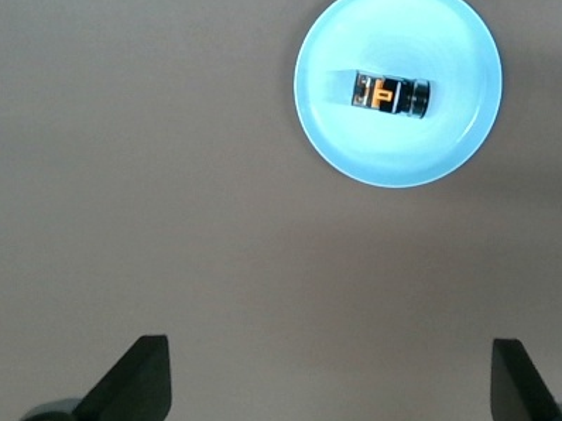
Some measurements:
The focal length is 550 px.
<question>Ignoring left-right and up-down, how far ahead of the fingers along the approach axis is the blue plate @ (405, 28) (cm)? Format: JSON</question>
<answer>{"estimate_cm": 34.1}</answer>
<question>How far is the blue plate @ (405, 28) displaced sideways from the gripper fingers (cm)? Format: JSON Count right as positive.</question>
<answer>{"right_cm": 4.7}</answer>
